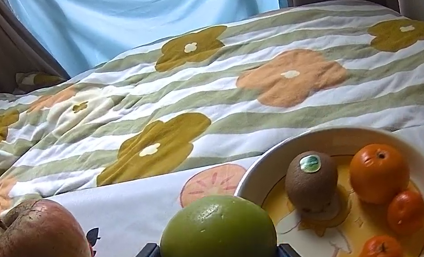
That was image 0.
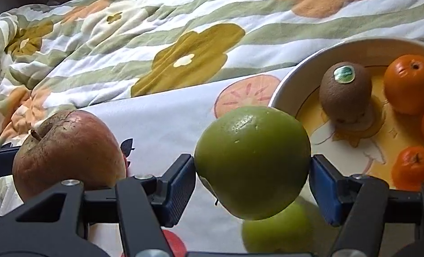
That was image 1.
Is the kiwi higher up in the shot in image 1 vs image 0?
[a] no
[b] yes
[b] yes

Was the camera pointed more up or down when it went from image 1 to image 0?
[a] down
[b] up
[b] up

